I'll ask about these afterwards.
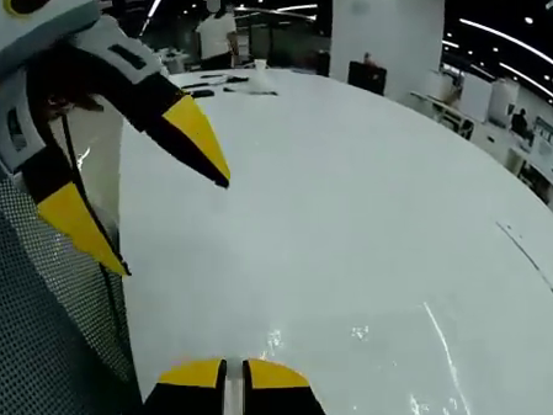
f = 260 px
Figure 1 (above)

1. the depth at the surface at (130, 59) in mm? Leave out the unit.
104
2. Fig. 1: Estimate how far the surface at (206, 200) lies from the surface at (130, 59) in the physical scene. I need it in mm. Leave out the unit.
216
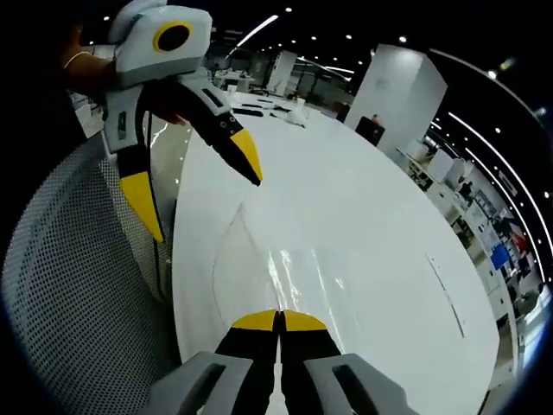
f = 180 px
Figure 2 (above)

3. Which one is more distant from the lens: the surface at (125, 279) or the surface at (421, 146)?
surface at (421, 146)
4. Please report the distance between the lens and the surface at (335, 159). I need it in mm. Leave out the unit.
612
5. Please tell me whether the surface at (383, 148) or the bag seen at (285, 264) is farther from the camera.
surface at (383, 148)
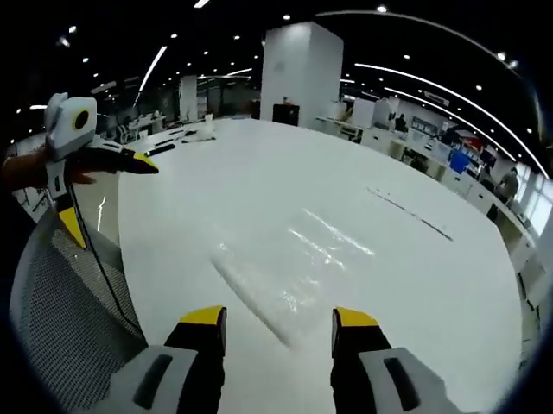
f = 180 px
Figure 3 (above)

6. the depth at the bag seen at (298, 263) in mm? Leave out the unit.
260
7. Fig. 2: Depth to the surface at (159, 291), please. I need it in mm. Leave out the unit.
177
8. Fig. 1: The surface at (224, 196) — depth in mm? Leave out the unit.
317
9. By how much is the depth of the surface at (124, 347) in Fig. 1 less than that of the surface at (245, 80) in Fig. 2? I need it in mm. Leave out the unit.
3385
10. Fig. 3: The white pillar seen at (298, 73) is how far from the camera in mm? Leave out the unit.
1903
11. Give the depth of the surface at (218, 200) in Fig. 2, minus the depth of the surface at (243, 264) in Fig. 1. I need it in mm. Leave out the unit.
63
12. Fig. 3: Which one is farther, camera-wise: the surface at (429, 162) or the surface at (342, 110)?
surface at (429, 162)
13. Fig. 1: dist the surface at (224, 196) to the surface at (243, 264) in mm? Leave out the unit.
112
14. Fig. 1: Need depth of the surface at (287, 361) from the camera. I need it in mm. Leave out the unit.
163
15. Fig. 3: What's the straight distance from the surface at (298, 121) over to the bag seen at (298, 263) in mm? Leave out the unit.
2526
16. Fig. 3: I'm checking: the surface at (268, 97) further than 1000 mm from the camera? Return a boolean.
true
